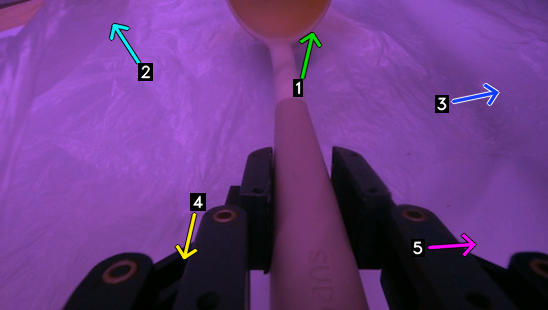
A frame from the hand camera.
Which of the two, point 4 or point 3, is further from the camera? point 3
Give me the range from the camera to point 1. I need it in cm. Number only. 25.7
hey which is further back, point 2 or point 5 point 2
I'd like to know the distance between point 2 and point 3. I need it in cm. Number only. 34.2
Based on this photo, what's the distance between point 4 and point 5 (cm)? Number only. 16.3
